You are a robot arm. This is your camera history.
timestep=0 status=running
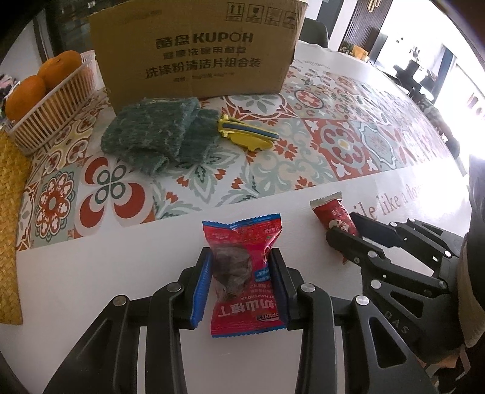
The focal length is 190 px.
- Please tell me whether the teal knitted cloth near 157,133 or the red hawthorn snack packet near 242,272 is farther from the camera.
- Probably the teal knitted cloth.
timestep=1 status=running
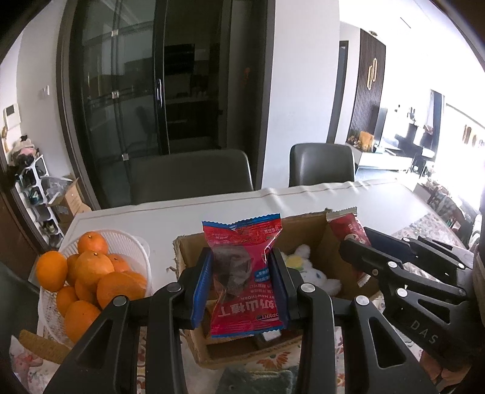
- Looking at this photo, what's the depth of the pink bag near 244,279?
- The camera is 4.0 inches from the pink bag near 244,279.
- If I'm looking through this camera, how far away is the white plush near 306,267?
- Roughly 9.9 inches.
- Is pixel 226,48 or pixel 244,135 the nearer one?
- Closer: pixel 226,48
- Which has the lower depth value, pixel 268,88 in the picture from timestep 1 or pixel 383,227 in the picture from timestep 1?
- Pixel 383,227 in the picture from timestep 1.
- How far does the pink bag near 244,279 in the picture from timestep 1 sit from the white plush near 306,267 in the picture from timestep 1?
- About 7.2 inches.
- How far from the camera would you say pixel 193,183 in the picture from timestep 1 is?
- It's 20.7 inches away.
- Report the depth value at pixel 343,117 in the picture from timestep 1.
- The camera is 92.7 inches from pixel 343,117 in the picture from timestep 1.
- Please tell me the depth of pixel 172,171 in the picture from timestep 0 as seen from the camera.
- It's 6.4 inches away.
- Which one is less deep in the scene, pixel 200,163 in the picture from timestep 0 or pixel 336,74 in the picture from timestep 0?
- It looks like pixel 200,163 in the picture from timestep 0 is nearer.
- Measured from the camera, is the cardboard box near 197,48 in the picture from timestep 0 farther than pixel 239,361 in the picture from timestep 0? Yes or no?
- Yes.
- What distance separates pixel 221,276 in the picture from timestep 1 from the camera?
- Pixel 221,276 in the picture from timestep 1 sits about 4.4 inches away.
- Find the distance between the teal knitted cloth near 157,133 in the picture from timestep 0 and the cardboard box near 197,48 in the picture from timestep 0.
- My estimate is 4.1 inches.
